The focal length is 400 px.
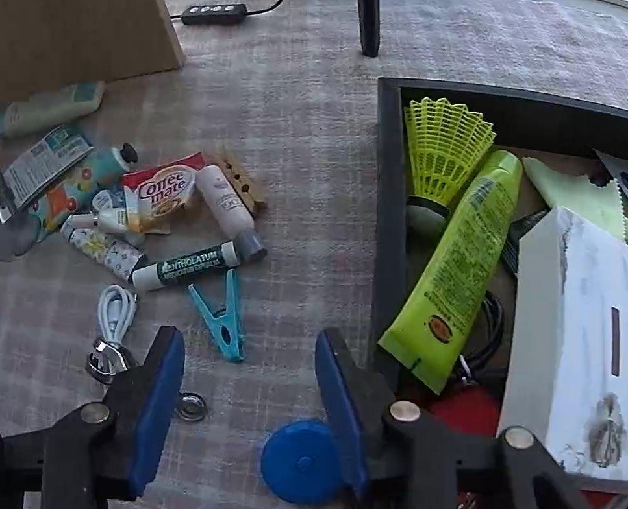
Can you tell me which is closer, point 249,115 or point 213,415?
point 213,415

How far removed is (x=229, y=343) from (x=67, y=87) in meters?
0.285

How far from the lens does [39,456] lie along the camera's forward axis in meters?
0.059

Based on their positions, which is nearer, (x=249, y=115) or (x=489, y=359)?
(x=489, y=359)

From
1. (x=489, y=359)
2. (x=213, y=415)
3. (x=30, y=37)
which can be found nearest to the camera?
(x=489, y=359)

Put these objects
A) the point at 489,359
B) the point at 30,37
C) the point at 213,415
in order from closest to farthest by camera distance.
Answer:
the point at 489,359 → the point at 213,415 → the point at 30,37

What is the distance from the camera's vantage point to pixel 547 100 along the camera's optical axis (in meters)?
0.218

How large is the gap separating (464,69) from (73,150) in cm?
33.9

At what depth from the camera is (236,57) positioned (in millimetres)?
313

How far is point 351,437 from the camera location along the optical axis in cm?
8.1

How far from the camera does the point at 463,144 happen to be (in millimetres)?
215

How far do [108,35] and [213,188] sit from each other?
0.615ft

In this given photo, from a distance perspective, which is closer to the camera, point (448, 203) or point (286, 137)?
point (448, 203)

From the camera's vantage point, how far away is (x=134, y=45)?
287 millimetres

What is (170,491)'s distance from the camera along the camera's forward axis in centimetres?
20.0

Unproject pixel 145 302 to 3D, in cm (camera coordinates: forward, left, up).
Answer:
(24.3, 10.9, -3.3)

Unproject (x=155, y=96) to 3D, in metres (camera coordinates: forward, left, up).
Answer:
(0.306, 0.134, 0.137)

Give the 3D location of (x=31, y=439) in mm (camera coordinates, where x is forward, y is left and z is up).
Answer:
(62, 58, -41)

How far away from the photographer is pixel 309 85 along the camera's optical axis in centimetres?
29.4

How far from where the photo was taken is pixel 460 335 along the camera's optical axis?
18.5 centimetres

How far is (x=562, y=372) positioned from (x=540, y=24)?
13.87 inches

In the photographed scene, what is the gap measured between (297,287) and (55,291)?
0.591 ft
